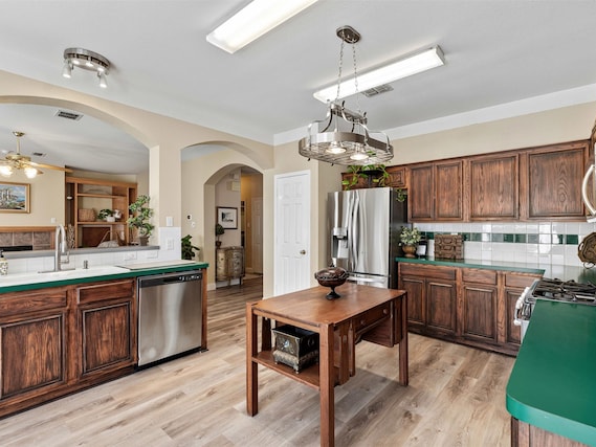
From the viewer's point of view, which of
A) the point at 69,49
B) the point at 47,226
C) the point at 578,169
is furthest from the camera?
the point at 47,226

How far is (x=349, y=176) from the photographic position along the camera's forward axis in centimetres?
453

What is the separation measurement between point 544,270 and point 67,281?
4096mm

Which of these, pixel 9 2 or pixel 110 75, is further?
pixel 110 75

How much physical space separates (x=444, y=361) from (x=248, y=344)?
199 cm

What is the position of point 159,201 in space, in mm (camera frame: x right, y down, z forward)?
(-1487, -238, 3401)

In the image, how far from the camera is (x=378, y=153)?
2272 millimetres

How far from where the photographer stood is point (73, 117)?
4.00 metres

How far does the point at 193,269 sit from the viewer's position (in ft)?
10.2

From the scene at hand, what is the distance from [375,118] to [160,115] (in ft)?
8.27

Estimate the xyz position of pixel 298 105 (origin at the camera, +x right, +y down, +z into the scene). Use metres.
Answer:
(0.00, -1.36, 3.60)

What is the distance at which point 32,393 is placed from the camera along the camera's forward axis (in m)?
2.25

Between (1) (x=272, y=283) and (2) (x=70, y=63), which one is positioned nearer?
(2) (x=70, y=63)

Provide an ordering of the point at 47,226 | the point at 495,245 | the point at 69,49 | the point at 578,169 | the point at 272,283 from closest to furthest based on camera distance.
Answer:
1. the point at 69,49
2. the point at 578,169
3. the point at 495,245
4. the point at 272,283
5. the point at 47,226

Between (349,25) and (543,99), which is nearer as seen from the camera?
(349,25)

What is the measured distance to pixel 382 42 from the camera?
2.31 metres

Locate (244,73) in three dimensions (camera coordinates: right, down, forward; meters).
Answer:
(-0.48, -1.35, 2.84)

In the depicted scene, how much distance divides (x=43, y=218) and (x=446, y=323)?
7.90m

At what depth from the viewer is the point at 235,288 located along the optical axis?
6391 mm

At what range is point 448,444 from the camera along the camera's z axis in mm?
1886

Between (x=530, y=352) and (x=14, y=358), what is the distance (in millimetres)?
2987

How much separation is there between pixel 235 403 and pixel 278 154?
343 cm

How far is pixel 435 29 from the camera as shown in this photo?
2160 millimetres
